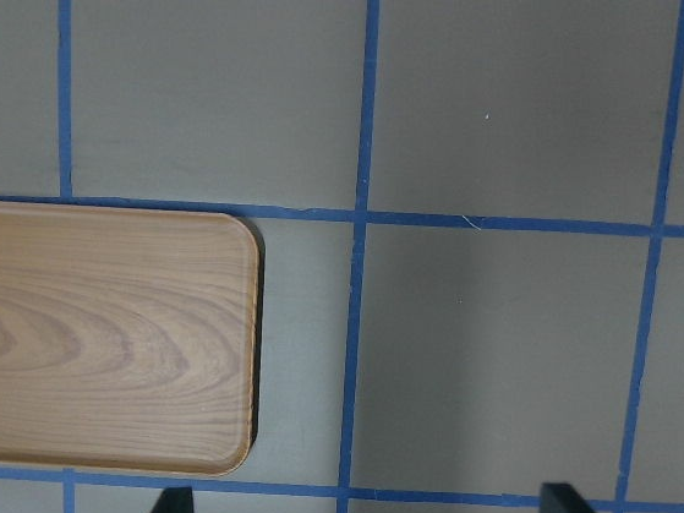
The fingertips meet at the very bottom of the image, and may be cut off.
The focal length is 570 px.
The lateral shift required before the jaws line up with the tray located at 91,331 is 21.0 centimeters to the left.
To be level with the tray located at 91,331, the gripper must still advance 32.6 centimeters.
